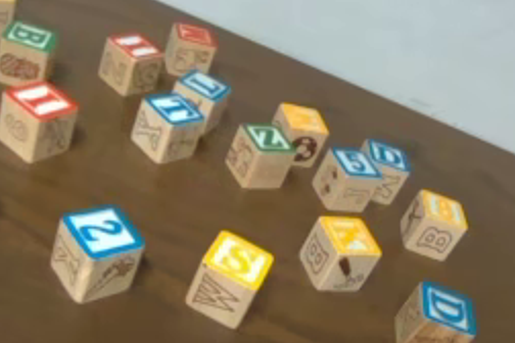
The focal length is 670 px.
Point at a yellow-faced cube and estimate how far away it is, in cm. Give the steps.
Position in the image: (236, 262)
Opposite edges: (209, 317), (248, 240)
Size in pixels = sqrt((248 - 209)^2 + (317 - 240)^2) = 86 px
Actual size ≈ 4.2 cm
Depth = focal length * actual size / size in pixels = 670 * 4.2 / 86 = 32.7 cm
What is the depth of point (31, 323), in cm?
29.1
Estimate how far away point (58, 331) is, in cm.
29.4
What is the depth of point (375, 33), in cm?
58.1
